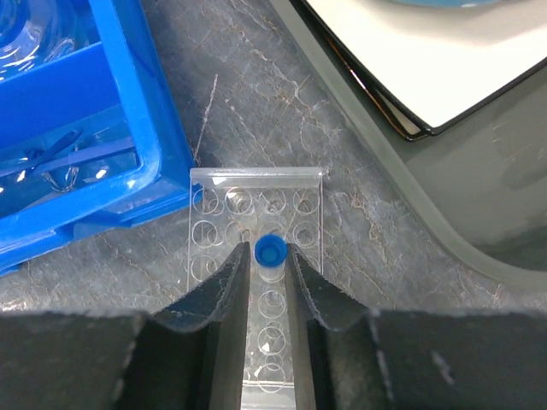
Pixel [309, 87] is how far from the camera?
0.229 m.

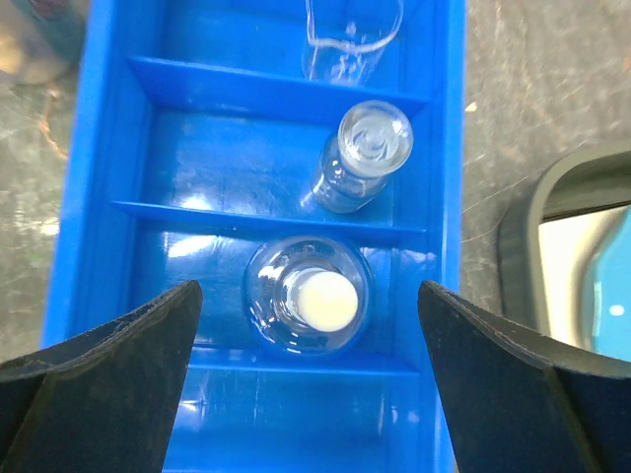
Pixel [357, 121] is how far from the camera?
0.195 m.

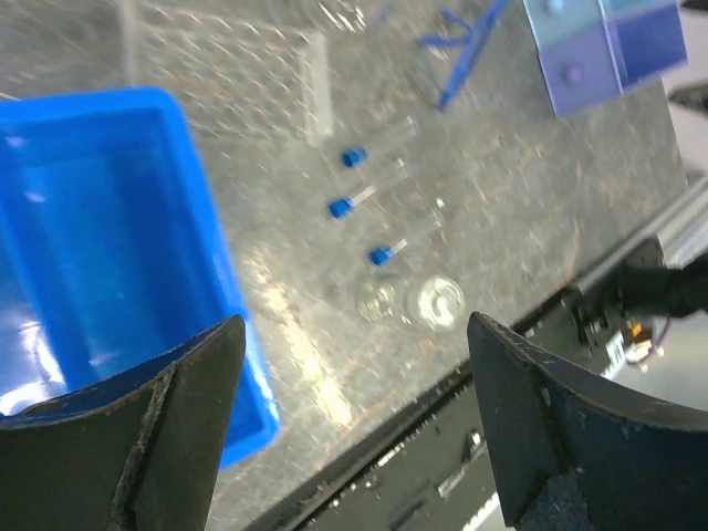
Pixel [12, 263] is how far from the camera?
0.239 m.

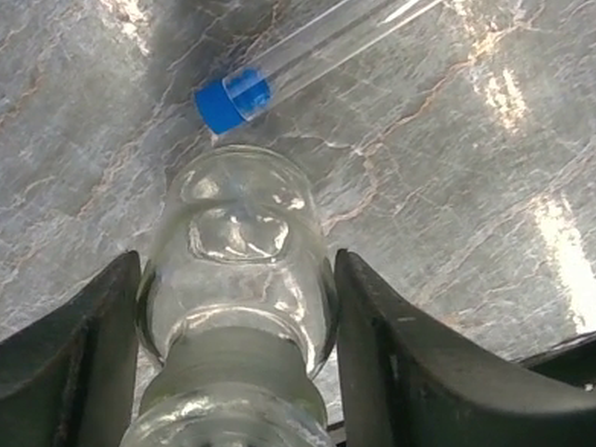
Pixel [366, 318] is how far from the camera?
0.105 m.

